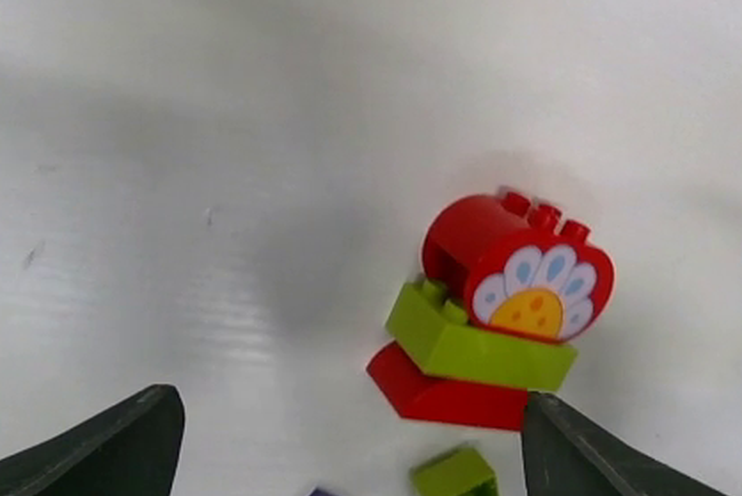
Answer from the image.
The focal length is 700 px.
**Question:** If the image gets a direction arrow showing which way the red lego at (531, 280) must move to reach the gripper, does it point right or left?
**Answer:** Left

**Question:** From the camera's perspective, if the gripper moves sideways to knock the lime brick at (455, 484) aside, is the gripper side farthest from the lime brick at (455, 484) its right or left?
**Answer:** Left

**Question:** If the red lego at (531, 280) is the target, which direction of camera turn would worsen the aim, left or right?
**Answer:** Left

